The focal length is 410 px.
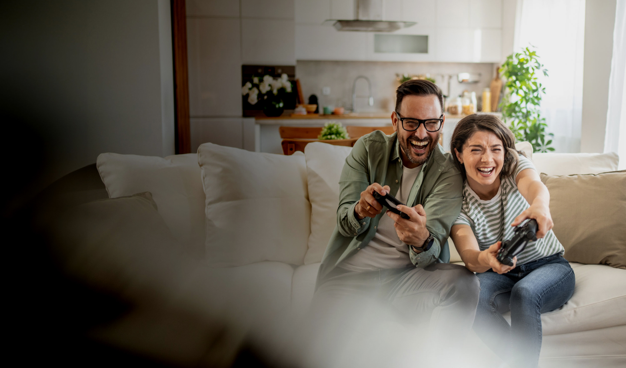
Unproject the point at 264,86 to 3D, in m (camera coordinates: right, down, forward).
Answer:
(-0.44, -0.89, 3.76)

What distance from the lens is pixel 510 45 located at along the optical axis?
4.41 meters

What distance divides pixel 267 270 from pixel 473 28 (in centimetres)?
416

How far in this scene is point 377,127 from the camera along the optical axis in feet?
12.3

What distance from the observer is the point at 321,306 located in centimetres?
121

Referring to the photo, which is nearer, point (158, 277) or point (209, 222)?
point (158, 277)

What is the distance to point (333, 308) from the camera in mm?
1190

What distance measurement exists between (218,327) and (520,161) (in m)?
1.13

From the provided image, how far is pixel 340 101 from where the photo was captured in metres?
4.85

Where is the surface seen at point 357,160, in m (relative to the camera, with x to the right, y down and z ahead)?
(0.15, -0.08, 1.36)

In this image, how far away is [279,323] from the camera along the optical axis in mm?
504

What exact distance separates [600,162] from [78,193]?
204 cm

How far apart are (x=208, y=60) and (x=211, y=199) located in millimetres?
2993

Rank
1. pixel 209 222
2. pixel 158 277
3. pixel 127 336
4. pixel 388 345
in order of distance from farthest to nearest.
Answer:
1. pixel 209 222
2. pixel 388 345
3. pixel 158 277
4. pixel 127 336

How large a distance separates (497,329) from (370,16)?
3355 mm

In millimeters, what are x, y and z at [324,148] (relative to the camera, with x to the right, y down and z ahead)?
(45, -142, 1666)

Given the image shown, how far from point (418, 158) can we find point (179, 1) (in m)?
3.12

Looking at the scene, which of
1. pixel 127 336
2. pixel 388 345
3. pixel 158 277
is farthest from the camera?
pixel 388 345

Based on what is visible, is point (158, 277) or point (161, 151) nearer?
point (158, 277)

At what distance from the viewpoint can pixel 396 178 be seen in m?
1.33

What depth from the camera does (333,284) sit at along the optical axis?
4.18 ft

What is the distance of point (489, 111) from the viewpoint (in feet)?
15.1
